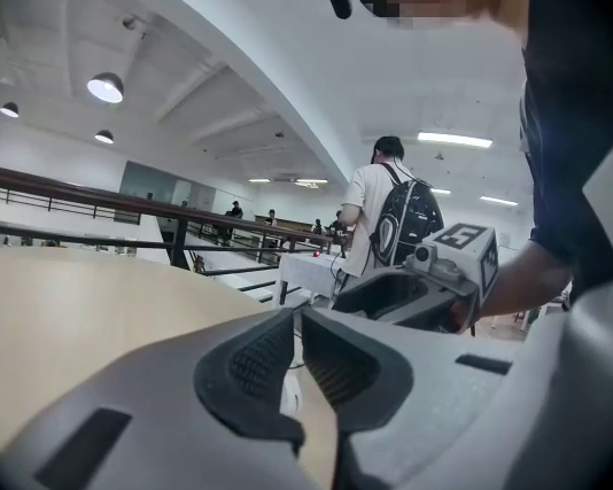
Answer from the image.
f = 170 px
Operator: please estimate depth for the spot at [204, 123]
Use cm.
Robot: 380.5 cm
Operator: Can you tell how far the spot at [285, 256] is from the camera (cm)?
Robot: 153.2 cm
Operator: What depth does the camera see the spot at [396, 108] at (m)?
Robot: 2.404 m
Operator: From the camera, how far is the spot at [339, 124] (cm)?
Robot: 238.8 cm
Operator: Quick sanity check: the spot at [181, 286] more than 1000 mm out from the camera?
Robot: no
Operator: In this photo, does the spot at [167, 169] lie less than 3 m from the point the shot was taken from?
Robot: no
